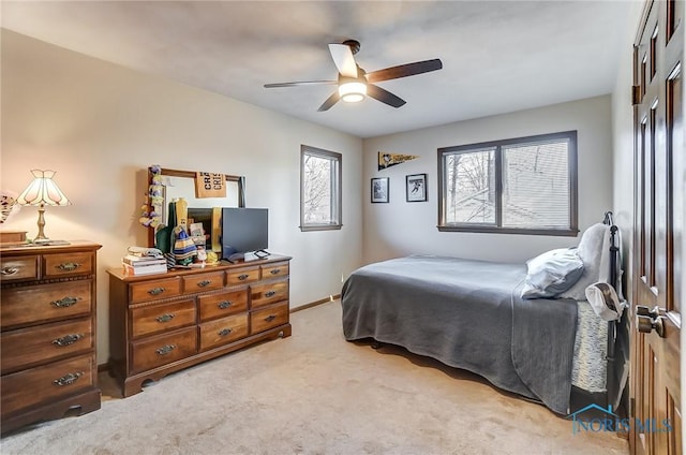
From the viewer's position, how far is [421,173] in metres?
4.91

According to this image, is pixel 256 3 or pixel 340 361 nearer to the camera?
pixel 256 3

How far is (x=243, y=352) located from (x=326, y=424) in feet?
4.39

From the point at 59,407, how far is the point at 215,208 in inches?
74.8

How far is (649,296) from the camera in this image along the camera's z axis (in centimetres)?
127

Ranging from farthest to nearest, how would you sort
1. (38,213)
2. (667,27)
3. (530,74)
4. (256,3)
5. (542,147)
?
1. (542,147)
2. (530,74)
3. (38,213)
4. (256,3)
5. (667,27)

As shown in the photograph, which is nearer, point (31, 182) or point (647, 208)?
point (647, 208)

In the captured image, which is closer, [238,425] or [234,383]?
[238,425]

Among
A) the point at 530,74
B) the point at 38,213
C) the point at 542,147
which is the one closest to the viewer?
the point at 38,213

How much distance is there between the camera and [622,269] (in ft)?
7.82

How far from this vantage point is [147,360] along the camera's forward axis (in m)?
2.51

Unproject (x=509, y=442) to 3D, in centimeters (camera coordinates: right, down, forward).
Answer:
(95, 122, 191)

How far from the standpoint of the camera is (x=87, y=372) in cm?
222

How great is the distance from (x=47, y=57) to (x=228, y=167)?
5.28 ft

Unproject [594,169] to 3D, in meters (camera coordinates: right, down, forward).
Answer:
(2.72, -0.63, 3.63)

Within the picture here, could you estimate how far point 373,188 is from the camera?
5.45 metres

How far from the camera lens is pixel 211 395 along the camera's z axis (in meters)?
2.41

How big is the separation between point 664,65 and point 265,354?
316cm

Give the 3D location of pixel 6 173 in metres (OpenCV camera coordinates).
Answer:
(-2.31, -0.37, 2.30)

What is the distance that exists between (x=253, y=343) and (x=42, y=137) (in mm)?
2390

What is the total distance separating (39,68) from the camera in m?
2.43

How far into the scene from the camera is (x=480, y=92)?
346cm

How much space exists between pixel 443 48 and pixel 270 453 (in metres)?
2.92
